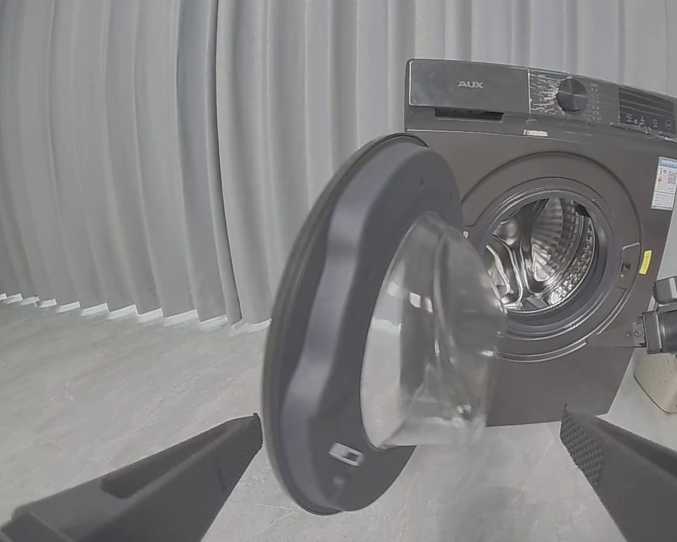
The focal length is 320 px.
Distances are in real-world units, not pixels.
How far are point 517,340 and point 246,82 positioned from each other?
1.145m

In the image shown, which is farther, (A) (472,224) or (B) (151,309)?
(B) (151,309)

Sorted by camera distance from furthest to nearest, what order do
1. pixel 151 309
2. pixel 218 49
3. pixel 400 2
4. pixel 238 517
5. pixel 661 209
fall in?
pixel 151 309
pixel 218 49
pixel 400 2
pixel 238 517
pixel 661 209

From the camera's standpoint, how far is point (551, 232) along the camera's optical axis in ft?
2.482

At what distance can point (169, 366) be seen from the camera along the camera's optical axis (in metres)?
1.105

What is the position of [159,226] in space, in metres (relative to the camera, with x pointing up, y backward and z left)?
(0.174, -1.264, 0.742)

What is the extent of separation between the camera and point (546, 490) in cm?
53.4

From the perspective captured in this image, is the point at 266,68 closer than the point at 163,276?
Yes

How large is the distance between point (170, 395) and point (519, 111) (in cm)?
118.9

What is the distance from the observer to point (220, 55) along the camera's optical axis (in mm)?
955

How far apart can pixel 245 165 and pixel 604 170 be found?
107.8 cm

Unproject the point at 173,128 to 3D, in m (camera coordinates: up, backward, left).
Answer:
(0.503, -1.078, 0.620)

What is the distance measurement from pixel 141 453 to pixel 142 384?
31.3 cm

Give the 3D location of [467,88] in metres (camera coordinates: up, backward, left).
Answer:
(0.310, -0.463, -0.208)

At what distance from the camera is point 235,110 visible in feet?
3.391

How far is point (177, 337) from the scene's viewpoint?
4.213 feet

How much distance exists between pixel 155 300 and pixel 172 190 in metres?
0.525

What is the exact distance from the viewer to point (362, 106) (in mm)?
999

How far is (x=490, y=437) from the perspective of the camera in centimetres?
71.0

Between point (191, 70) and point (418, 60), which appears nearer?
point (418, 60)

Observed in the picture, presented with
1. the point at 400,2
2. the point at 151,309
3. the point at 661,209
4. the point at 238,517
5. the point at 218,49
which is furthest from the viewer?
the point at 151,309

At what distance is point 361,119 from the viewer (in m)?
1.015

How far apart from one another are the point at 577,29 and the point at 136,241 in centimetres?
192.2
